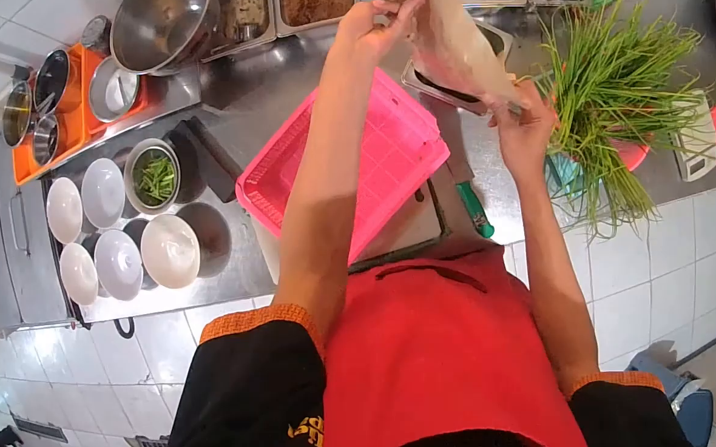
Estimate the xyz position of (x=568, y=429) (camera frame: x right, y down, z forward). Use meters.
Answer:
(0.154, 0.163, 0.222)

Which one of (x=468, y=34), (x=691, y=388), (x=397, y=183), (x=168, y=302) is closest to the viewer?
(x=468, y=34)

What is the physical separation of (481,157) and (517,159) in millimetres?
280

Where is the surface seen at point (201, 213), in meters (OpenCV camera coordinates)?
(-0.360, -0.021, 0.802)

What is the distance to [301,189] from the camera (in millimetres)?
408

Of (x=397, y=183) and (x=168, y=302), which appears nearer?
(x=397, y=183)

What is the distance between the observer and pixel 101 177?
27.95 inches

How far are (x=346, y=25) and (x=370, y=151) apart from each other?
1.030 feet

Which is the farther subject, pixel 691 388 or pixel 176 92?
pixel 691 388

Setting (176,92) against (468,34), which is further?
(176,92)

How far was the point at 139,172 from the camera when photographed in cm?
71.2

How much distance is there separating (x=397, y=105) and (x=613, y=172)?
0.413m

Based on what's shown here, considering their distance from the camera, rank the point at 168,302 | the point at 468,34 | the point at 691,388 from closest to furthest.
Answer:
the point at 468,34
the point at 168,302
the point at 691,388

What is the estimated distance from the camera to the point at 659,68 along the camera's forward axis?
46.4 centimetres

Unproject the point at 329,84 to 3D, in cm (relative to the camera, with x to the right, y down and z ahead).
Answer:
(-3.7, -15.8, 40.9)

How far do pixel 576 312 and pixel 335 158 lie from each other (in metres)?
0.346

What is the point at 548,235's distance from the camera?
43.4cm

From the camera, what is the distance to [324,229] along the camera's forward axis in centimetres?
40.1

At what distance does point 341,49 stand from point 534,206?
1.022 ft

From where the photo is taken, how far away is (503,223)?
0.719m

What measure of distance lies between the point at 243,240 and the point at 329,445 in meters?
0.586

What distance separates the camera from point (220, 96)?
2.335ft

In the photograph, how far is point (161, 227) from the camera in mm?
718
